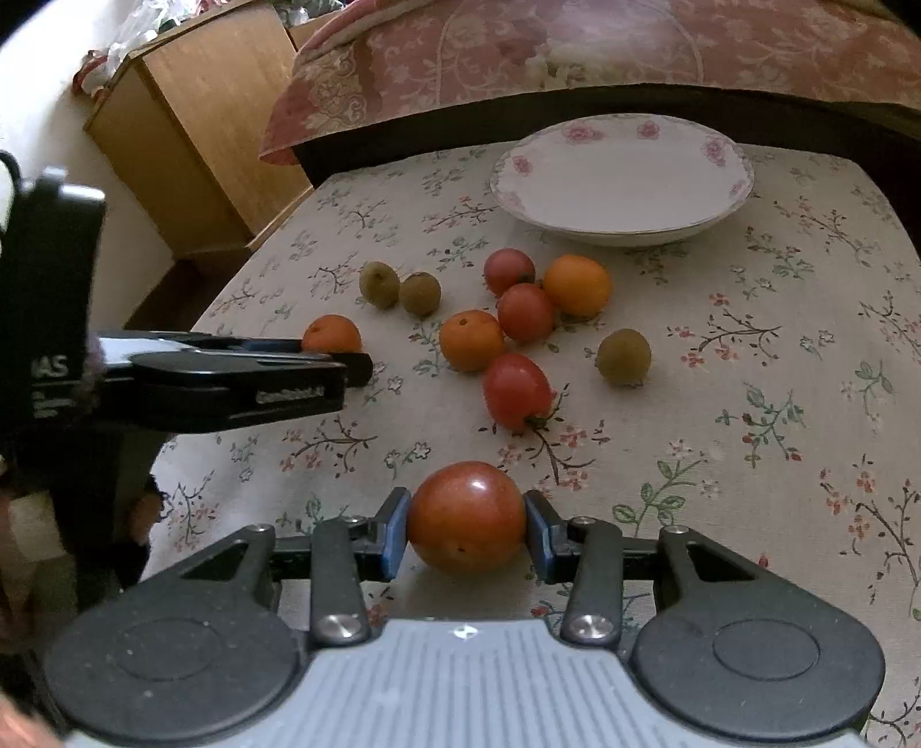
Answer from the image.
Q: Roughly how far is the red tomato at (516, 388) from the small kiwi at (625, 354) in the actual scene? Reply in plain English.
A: The segment joining the red tomato at (516, 388) and the small kiwi at (625, 354) has a length of 4.9 centimetres.
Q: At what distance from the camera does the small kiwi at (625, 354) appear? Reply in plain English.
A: The distance from the camera to the small kiwi at (625, 354) comes out to 17.2 centimetres.
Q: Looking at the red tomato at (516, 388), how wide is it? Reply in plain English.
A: A grasp on the red tomato at (516, 388) requires a jaw opening of about 2.8 centimetres.
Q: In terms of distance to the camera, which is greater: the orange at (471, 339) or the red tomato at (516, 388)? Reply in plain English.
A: Ranking the orange at (471, 339) and the red tomato at (516, 388) by depth, the farther comes out as the orange.
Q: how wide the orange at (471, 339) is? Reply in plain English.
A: From the image, the width of the orange at (471, 339) is estimated at 3.1 centimetres.
